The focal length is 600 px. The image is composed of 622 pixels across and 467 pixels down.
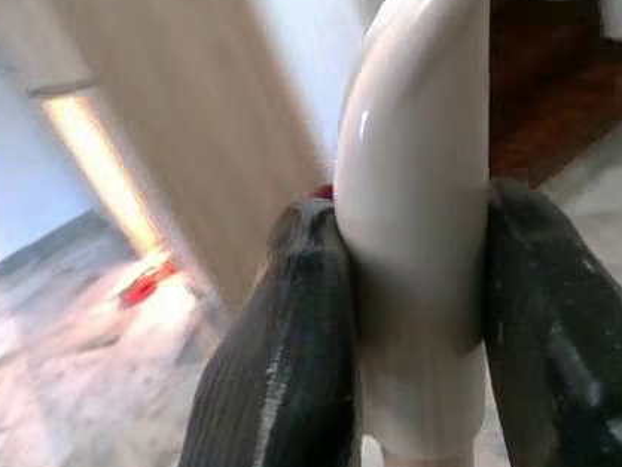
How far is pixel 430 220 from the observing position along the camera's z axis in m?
0.075

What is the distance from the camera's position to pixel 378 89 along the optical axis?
0.228 feet

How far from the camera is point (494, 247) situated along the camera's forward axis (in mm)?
80

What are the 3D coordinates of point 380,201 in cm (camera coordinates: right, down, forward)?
(0.9, -0.4, 7.5)

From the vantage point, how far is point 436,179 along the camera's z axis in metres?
0.073

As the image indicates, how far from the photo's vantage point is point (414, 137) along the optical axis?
7.0 cm

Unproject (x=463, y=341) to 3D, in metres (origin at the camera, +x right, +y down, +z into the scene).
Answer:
(0.023, 0.016, 0.087)

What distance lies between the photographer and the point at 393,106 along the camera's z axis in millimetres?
69

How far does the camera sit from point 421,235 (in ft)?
0.250

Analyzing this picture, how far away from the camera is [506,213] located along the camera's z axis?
8.0 cm

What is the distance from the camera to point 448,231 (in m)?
0.077

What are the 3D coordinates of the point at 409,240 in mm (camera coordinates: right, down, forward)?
(13, 1, 77)
